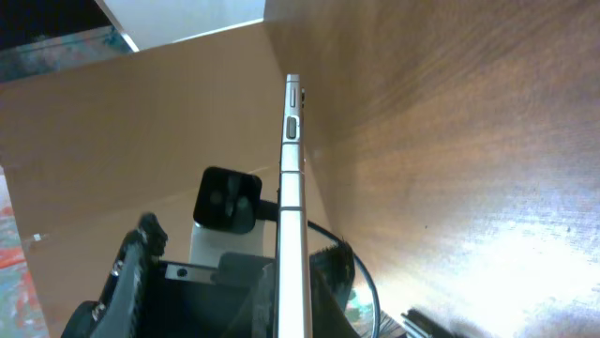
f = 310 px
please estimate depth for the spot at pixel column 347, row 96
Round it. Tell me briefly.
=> It's about 0.52 m away.
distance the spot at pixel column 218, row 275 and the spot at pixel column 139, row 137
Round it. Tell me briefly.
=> Approximately 0.76 m.
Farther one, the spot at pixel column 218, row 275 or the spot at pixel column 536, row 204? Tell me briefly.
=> Farther: the spot at pixel column 536, row 204
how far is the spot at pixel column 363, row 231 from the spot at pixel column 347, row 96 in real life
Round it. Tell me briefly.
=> Close to 0.29 m.
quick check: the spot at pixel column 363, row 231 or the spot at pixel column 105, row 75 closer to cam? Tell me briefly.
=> Going with the spot at pixel column 363, row 231.
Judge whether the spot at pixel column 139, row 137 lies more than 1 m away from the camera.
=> No
